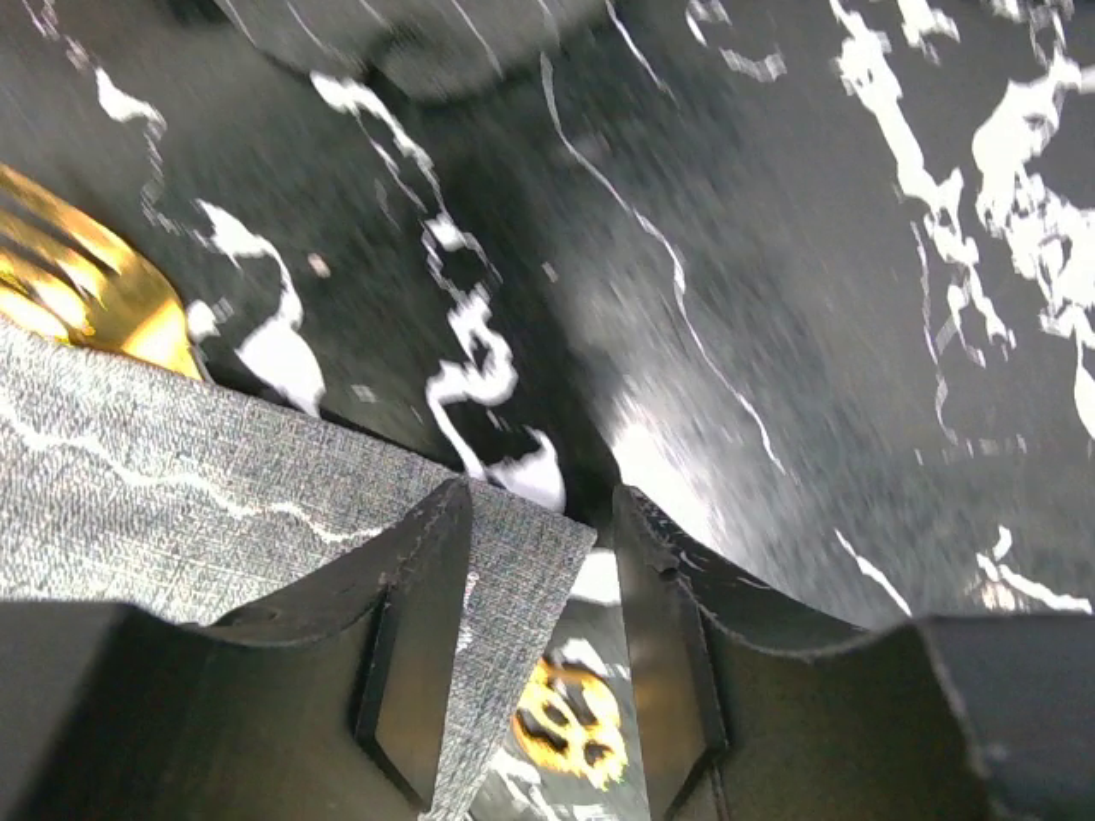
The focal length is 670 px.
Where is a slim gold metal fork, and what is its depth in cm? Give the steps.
Position in the image: (77, 286)
Edge pixels: (58, 339), (120, 239)
Apparent span = √((120 - 58)² + (339 - 239)²) = 118 px
True span ≈ 2.6 cm
Distance = focal length · true span / apparent span = 670 · 2.6 / 118 = 14.8 cm
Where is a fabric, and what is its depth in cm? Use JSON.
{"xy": [180, 496], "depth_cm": 14.6}
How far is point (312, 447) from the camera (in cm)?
14.7
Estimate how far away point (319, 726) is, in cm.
5.7
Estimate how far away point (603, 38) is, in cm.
14.2
